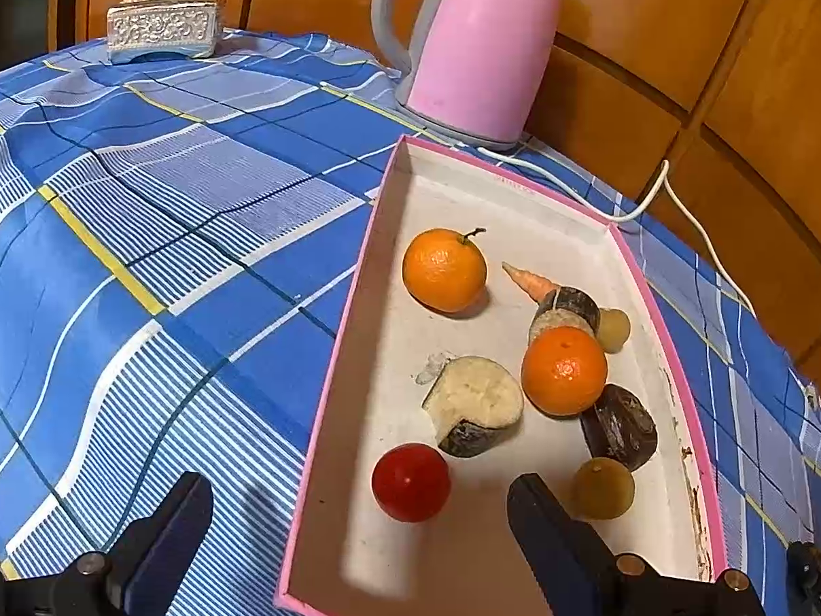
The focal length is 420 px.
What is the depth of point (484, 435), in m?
0.140
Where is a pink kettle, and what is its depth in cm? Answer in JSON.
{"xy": [475, 29], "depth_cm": 28.1}
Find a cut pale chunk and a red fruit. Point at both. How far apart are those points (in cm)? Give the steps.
Cut pale chunk: pixel (475, 403), depth ≈ 14.1 cm
Red fruit: pixel (410, 483), depth ≈ 12.2 cm
Gap in the image plane ≈ 3.3 cm
Depth gap = 14.1 − 12.2 = 1.9 cm
Straight-line distance = √(gap in the image plane² + depth gap²) = √(3.3² + 1.9²) = 3.8 cm
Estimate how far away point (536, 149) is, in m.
0.429
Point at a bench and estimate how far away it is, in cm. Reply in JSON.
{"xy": [105, 267], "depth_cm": 17.2}
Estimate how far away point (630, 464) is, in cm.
15.1
